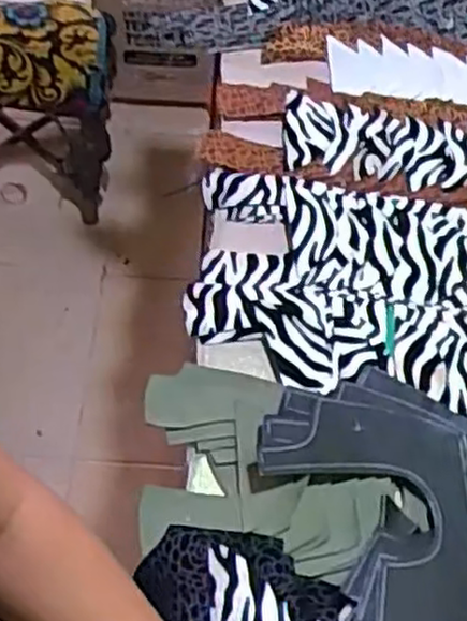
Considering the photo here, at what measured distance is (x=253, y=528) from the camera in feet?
2.106

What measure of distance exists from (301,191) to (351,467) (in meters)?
0.306

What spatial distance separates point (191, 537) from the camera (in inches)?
25.04

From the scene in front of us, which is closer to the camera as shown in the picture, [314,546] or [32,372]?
[314,546]

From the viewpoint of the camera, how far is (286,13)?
3.300ft

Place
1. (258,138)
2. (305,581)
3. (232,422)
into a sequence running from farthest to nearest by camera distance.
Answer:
(258,138)
(232,422)
(305,581)

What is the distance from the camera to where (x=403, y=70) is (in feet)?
3.219

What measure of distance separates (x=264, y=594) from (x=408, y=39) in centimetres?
69.7

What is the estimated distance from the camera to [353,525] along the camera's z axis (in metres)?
0.653

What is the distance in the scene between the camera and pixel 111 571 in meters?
0.444

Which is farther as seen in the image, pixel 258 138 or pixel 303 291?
pixel 258 138

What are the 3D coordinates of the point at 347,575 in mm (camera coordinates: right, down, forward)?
(85, 198, 625)

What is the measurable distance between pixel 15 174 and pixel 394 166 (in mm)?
1184

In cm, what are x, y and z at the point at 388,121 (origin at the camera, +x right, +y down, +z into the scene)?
(17.0, -20.8, 92.7)

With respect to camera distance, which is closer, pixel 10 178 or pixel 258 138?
pixel 258 138

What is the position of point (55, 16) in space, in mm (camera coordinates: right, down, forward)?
(-346, -570, 1622)

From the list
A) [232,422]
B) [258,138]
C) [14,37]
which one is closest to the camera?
[232,422]

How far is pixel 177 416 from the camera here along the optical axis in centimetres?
69.6

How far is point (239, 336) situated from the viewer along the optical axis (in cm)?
74.9

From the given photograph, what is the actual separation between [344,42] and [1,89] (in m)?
0.820

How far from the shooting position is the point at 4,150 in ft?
6.097

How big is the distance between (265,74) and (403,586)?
0.608 metres

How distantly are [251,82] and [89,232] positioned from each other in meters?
1.009
